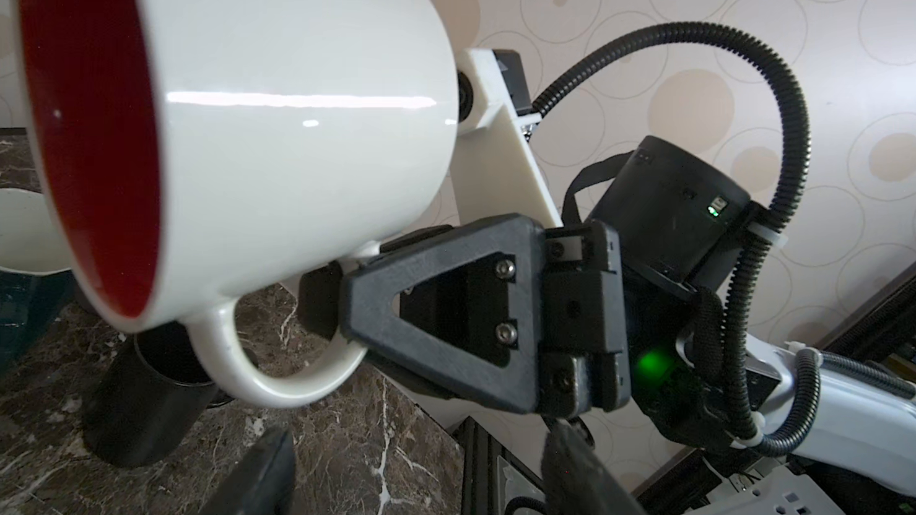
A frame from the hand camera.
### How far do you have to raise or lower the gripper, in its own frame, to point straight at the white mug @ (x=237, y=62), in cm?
7.7 cm up

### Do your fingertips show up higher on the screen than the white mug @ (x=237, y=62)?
no

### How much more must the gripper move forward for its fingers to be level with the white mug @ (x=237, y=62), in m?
around 0.008 m

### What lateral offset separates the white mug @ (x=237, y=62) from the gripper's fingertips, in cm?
2.9 cm to the left

